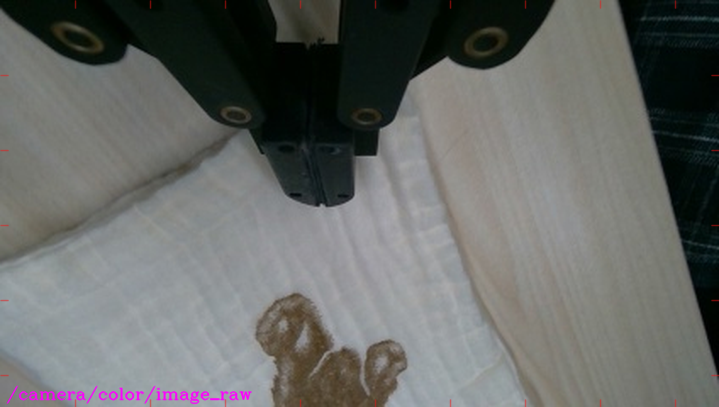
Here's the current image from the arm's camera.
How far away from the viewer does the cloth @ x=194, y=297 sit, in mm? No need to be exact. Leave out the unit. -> 125
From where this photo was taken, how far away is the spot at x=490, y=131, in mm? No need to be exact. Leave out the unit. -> 118
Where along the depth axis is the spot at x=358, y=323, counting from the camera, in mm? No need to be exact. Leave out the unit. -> 136
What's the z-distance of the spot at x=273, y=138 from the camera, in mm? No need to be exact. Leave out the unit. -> 72
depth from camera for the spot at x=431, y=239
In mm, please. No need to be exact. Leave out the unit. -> 128
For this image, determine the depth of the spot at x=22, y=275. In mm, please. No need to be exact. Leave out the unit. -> 115
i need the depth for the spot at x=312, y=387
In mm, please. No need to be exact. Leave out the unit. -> 142
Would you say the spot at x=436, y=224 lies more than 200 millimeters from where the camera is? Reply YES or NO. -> NO
